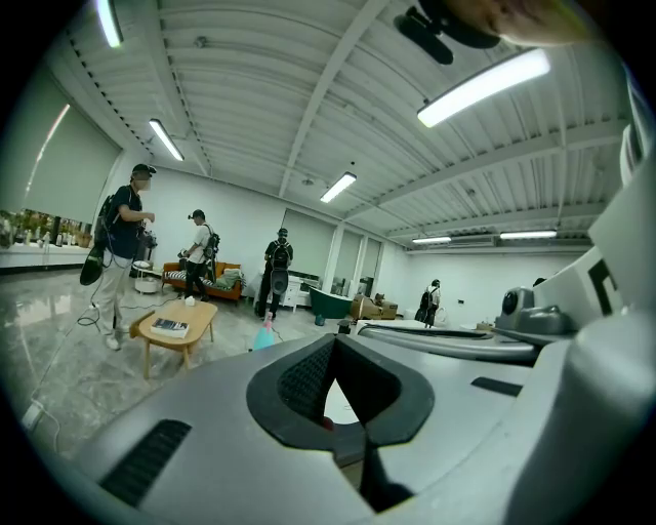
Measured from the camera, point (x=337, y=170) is 243.8 centimetres away.
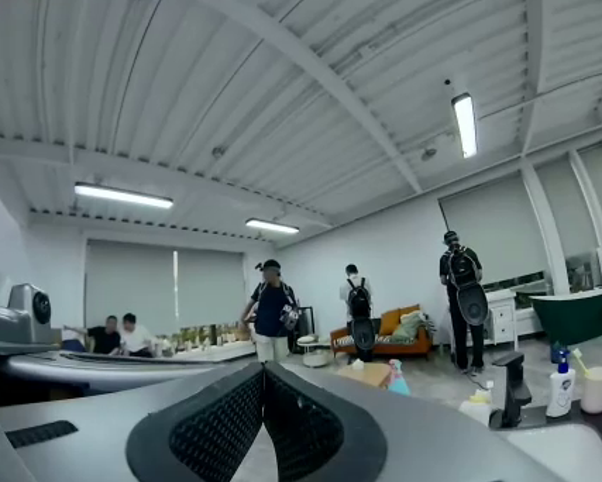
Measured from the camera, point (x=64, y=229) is 233.9 centimetres away.
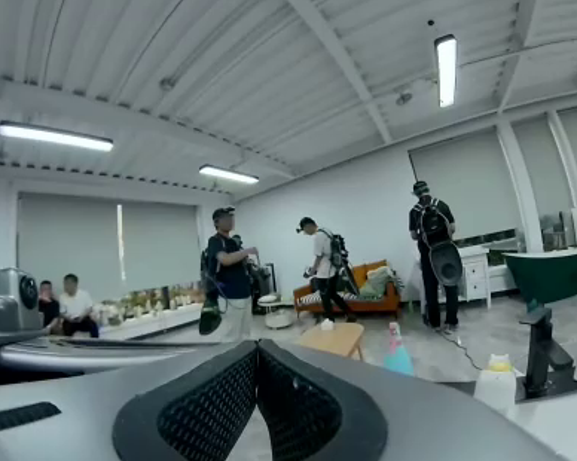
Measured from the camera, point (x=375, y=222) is 378.4 centimetres away.
